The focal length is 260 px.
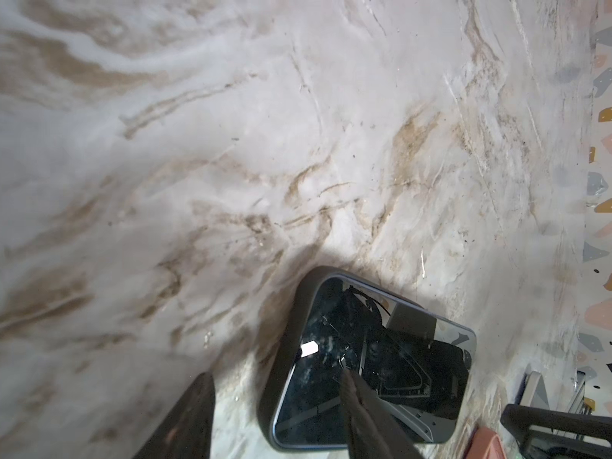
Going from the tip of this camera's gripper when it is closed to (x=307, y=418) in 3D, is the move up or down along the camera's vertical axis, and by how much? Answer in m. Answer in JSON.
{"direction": "down", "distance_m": 0.020}

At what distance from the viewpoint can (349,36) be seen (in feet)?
0.435

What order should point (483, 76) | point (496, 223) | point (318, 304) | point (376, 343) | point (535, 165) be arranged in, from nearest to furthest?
point (318, 304)
point (376, 343)
point (483, 76)
point (496, 223)
point (535, 165)

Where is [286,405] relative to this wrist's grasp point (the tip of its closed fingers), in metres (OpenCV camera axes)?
(0.003, 0.011, 0.010)

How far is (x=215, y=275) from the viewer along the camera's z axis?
0.093 metres

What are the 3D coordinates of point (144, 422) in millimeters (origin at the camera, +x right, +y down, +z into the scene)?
(-54, 60, 78)

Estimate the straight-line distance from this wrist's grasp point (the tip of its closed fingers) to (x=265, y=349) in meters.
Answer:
0.018

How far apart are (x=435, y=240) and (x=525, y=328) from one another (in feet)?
0.736

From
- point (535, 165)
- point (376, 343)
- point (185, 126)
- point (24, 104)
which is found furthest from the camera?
point (535, 165)

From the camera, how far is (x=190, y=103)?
3.40 inches

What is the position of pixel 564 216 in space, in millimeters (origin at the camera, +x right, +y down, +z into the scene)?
(348, -15, 396)

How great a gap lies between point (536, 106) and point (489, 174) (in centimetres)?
12.8

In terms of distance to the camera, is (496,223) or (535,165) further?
(535,165)

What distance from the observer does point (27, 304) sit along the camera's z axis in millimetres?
61

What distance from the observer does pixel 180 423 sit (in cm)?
6.4

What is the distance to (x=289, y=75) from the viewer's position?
111 mm

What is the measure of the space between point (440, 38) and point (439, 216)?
108mm

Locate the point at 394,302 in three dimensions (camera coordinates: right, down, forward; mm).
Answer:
(45, 36, 139)

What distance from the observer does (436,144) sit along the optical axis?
0.186 m

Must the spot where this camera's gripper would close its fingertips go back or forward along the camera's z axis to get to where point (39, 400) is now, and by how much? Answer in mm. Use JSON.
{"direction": "back", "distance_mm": 29}

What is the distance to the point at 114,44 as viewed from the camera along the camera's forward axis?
0.073 metres

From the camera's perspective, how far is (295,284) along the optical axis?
0.116 meters

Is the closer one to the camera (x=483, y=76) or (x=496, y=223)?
(x=483, y=76)

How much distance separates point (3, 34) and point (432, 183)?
0.203 m

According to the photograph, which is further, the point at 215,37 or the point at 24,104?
the point at 215,37

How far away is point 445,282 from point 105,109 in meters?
0.216

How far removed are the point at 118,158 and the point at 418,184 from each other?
0.530 feet
